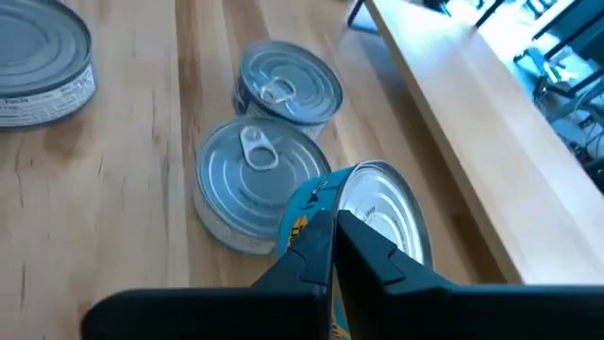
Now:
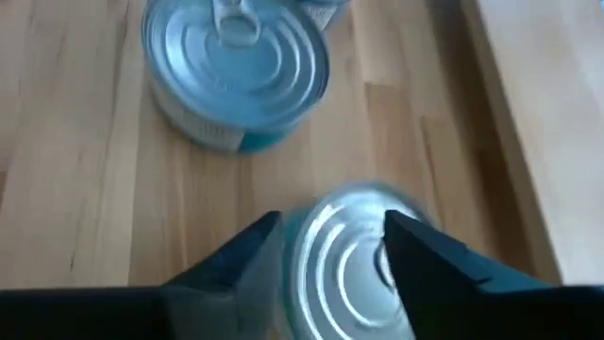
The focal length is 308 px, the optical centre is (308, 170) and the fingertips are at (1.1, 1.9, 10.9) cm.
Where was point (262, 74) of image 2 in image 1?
[285, 189]
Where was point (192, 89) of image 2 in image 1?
[235, 211]
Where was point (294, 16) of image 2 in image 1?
[299, 142]
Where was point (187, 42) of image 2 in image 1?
[225, 174]
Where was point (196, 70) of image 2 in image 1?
[236, 195]
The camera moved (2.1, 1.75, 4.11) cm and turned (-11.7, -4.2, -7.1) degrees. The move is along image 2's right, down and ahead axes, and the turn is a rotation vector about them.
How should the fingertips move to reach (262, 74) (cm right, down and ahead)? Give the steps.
Match in image 1: (285, 189)
Lens distortion: small
With the camera's turn undone = (285, 189) rotated by (11.7, 4.2, 7.1) degrees = (309, 124)
Disparity in y = 124 − 74 = 50 px
Pixels from centre = 124 − 170 = -46 px
Depth = (focal length × move down − pixels from centre × move ahead) / disparity = (308 × 1.75 − (-46) × 4.11) / 50 = (539 − (-189.06)) / 50 = 728.06 / 50 = 14.6 cm
Right of the camera = (x − centre x) × depth / focal length = (262 − 308) × 14.6 / 308 = -2.2 cm
Down from the camera = (y − centre y) × depth / focal length = (74 − 170) × 14.6 / 308 = -4.6 cm
Offset = (right, down, depth) − fingertips = (-2.2, -4.6, 14.6) − (1.1, 1.9, 10.9) = (-3.3, -6.5, 3.7) cm
Between the fingers? no
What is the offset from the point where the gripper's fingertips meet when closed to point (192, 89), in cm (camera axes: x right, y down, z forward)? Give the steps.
Match in image 1: (235, 211)
Lens distortion: small
With the camera's turn undone = (235, 211) rotated by (11.7, 4.2, 7.1) degrees = (258, 140)
Disparity in x = 258 − 192 = 66 px
Pixels from centre = 258 − 308 = -50 px
Depth = (focal length × move right − pixels from centre × move ahead) / disparity = (308 × 2.1 − (-50) × 4.11) / 66 = (646.8 − (-205.5)) / 66 = 852.3 / 66 = 12.9 cm
Right of the camera = (x − centre x) × depth / focal length = (192 − 308) × 12.9 / 308 = -4.9 cm
Down from the camera = (y − centre y) × depth / focal length = (89 − 170) × 12.9 / 308 = -3.4 cm
Offset = (right, down, depth) − fingertips = (-4.9, -3.4, 12.9) − (1.1, 1.9, 10.9) = (-6.0, -5.3, 2.0) cm
Between the fingers? no
